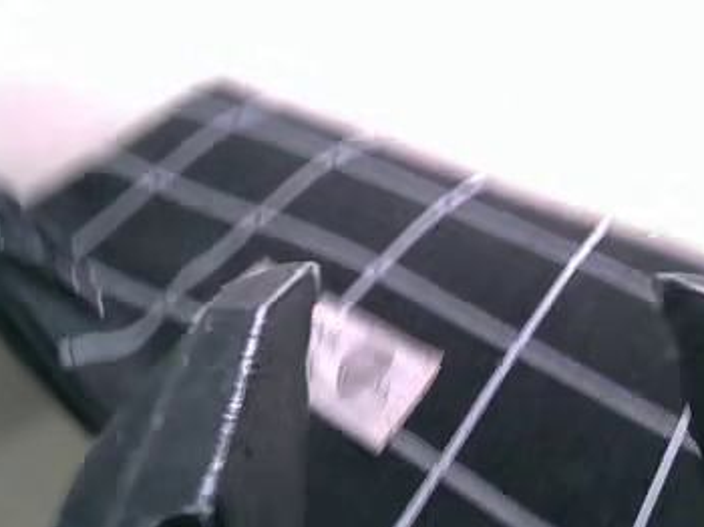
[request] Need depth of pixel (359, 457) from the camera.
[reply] 172 mm.
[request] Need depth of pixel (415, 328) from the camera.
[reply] 195 mm.
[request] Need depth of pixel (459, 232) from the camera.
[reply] 215 mm.
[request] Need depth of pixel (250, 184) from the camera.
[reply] 236 mm.
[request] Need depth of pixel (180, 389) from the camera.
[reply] 70 mm.
